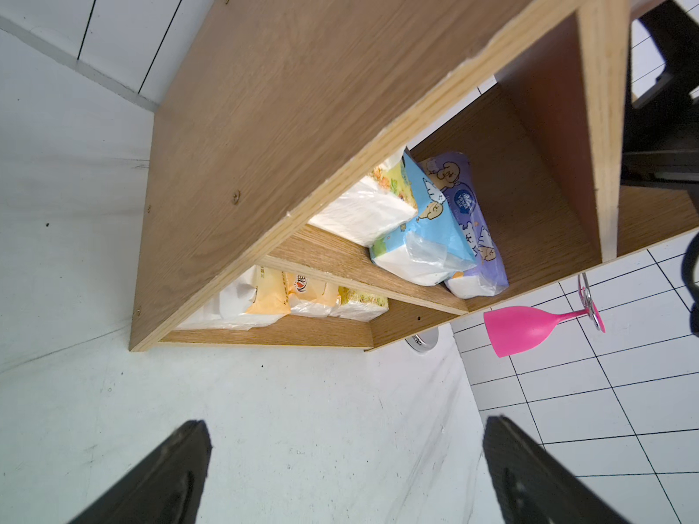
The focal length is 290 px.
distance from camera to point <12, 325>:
7 inches
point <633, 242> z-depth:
11 inches
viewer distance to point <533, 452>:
3 inches
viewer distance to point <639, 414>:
23 inches
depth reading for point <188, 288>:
7 inches
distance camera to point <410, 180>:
9 inches
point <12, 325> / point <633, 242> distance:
20 inches
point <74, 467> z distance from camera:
7 inches
